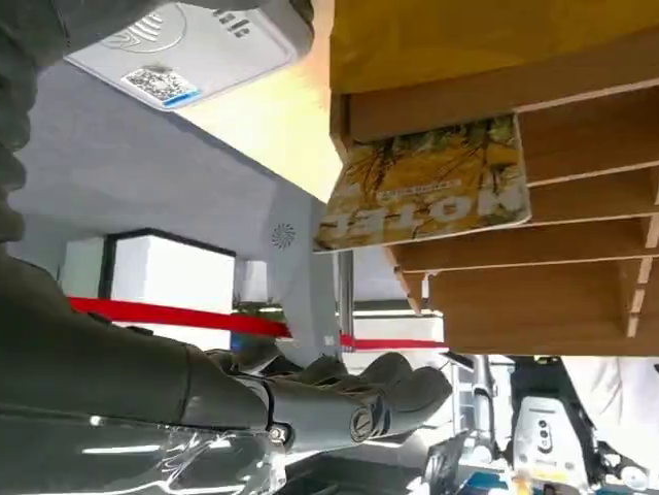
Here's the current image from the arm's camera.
**Question:** The spot at [332, 244] and the spot at [594, 450]: distance? (Unit: cm) Just the number.
**Answer:** 210.6

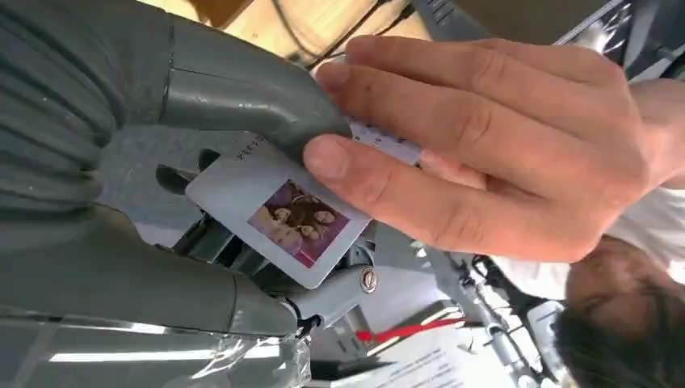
**Question:** The spot at [515, 361] and the spot at [510, 304]: distance? (Unit: cm) Just the number.
**Answer:** 27.9

